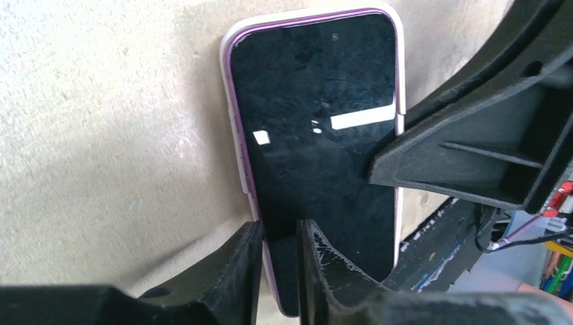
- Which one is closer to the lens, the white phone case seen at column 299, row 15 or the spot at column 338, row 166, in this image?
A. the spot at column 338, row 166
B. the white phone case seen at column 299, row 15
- B.
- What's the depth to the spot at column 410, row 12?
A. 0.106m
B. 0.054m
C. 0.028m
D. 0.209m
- D.
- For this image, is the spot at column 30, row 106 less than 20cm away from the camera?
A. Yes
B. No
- A.
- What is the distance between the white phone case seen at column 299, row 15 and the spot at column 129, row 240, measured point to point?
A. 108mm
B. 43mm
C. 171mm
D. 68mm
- A.
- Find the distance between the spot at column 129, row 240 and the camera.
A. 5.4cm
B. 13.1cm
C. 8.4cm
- B.
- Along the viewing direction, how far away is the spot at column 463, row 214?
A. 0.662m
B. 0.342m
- B.
